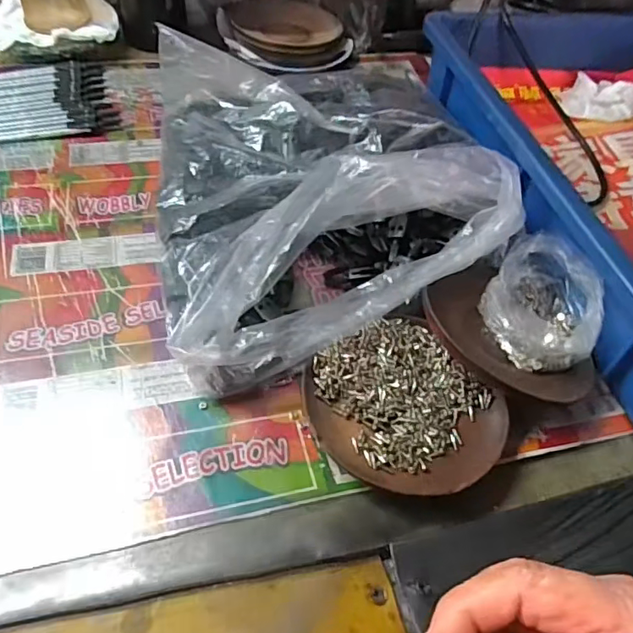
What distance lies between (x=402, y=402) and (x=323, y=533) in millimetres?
85

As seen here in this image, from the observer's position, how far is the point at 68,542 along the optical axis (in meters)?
0.256

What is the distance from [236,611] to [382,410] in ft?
0.414

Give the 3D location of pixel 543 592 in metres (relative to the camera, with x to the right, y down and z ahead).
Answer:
(0.072, 0.087, 0.171)

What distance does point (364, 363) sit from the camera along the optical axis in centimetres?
31.7

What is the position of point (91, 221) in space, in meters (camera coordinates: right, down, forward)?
(-0.163, -0.069, 0.393)

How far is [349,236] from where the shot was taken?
0.394 metres

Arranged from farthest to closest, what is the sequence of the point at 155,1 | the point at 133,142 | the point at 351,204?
1. the point at 155,1
2. the point at 133,142
3. the point at 351,204

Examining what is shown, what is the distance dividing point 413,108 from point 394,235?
13.2cm

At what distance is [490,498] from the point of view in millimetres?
293

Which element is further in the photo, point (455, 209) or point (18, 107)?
point (18, 107)

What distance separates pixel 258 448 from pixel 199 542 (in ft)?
0.188

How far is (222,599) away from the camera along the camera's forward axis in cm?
24.8

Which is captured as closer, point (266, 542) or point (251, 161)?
point (266, 542)

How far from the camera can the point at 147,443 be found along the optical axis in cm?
29.2

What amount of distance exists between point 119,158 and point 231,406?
9.85 inches

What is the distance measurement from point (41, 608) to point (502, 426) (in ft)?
0.798

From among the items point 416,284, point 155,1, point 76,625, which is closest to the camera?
point 76,625

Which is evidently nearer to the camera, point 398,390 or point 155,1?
point 398,390

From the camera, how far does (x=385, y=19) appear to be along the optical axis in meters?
0.587

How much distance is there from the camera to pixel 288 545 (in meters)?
0.261

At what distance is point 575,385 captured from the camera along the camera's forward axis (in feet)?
1.071

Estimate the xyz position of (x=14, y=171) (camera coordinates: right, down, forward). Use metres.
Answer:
(-0.232, -0.112, 0.417)
